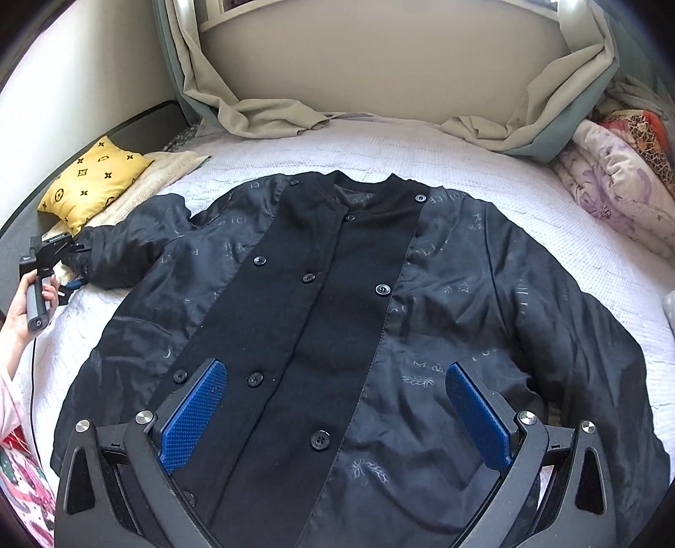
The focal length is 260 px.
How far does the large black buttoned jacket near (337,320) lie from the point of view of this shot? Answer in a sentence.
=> The large black buttoned jacket near (337,320) sits about 24.3 cm away.
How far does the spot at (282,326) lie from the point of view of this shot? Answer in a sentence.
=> The spot at (282,326) sits about 24.3 cm away.
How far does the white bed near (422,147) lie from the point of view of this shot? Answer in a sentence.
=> The white bed near (422,147) sits about 53.7 cm away.
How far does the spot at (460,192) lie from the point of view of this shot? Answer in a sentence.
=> The spot at (460,192) sits about 31.2 cm away.
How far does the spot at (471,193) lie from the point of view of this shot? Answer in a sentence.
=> The spot at (471,193) sits about 38.4 cm away.
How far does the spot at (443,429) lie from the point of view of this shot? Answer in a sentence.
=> The spot at (443,429) sits about 14.8 cm away.
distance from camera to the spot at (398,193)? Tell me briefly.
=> About 34.9 cm.
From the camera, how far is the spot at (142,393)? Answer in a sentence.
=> That's 18.6 cm.
